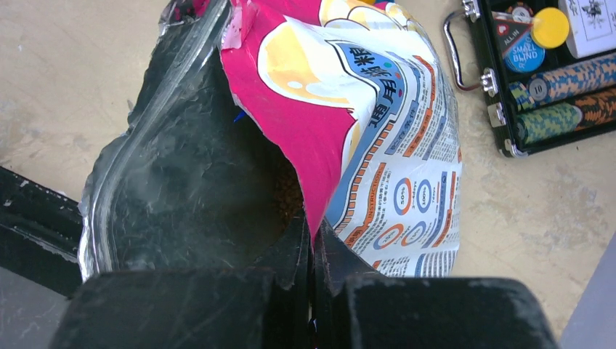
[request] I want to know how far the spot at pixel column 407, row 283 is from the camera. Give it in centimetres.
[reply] ~3.4cm
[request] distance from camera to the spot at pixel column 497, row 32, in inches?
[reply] ~15.0in
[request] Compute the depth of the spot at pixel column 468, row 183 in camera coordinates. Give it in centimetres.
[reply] ~42.8cm
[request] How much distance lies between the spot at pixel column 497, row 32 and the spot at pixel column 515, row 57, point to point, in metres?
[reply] ~0.052m
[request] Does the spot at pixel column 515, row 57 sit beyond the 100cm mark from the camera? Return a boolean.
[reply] false
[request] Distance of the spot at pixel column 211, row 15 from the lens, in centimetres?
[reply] ~13.5cm
